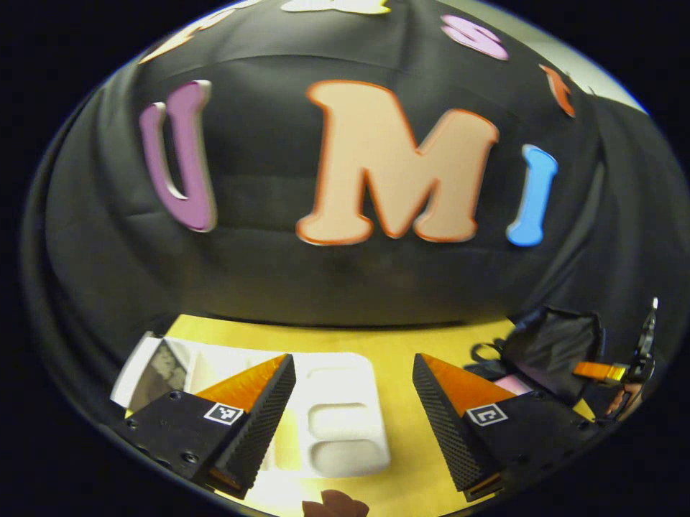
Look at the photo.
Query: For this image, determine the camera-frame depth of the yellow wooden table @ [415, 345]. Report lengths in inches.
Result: 21.8 in.
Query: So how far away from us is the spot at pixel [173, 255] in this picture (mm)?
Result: 391 mm.
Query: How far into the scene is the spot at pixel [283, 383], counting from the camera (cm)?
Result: 10.6 cm.
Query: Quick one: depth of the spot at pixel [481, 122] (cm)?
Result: 28.6 cm.
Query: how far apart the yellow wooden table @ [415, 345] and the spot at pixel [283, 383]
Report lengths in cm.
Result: 53.2 cm.
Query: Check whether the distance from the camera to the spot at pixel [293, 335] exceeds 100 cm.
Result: No.
